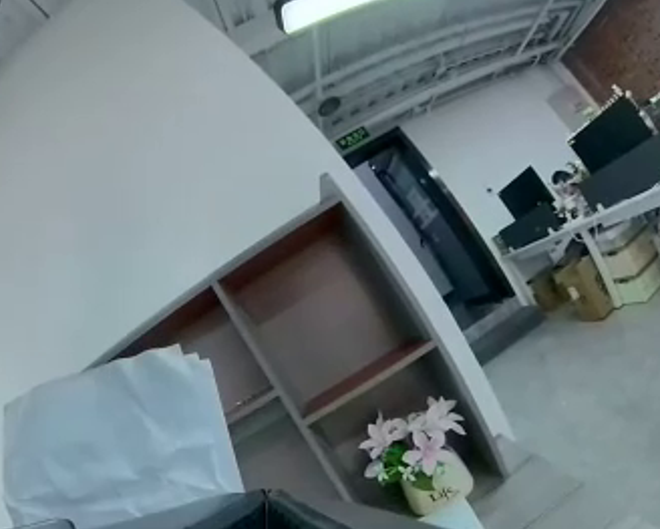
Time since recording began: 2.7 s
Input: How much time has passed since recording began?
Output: 2.7 seconds have passed since recording began.
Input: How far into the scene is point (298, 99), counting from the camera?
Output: Depth: 8.1 feet.
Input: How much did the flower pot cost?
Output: The photo can't tell us its price.
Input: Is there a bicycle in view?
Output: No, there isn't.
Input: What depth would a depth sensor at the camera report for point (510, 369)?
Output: Its depth is about 7.8 feet.
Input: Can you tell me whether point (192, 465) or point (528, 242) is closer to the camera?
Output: Point (192, 465) is nearer.
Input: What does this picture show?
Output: It is a tilted view of an office with a built-in shelf, a pot of pink flowers, a pale sheet of paper in the foreground, and desks with monitors near a dark doorway.
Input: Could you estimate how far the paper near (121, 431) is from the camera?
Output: Roughly 0.7 feet.
